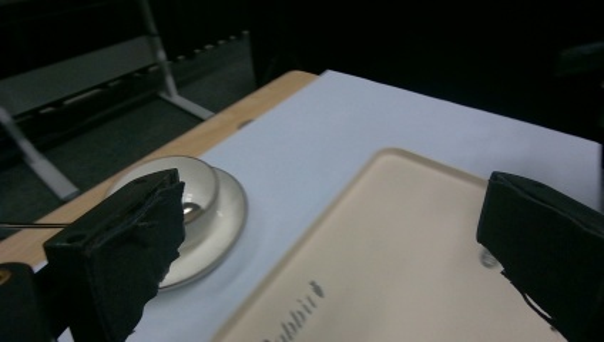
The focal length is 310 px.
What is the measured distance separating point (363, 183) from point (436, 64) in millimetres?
862

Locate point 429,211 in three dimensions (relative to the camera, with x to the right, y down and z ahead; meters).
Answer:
(0.159, 0.050, 0.384)

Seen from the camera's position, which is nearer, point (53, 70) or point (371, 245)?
point (371, 245)

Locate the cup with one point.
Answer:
(185, 187)

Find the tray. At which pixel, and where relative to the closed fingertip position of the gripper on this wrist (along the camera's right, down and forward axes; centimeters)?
(399, 242), offset (10.1, 7.4, 23.7)

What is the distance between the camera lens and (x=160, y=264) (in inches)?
2.97

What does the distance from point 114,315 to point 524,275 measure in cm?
9.5

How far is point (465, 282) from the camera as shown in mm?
313

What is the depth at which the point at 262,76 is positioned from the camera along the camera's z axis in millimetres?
1725

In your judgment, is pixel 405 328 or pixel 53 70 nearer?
pixel 405 328

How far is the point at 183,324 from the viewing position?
28.9 cm

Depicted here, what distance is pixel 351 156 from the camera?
47.4 cm

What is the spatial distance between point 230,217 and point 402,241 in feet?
0.661

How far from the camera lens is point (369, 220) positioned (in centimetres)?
37.7

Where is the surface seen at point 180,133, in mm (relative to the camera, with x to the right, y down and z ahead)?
(-651, -204, 1649)

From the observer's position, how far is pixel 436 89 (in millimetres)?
1126

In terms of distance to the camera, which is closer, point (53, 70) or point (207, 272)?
point (207, 272)

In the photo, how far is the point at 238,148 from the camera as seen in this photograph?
49.1cm

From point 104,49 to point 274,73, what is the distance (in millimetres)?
840
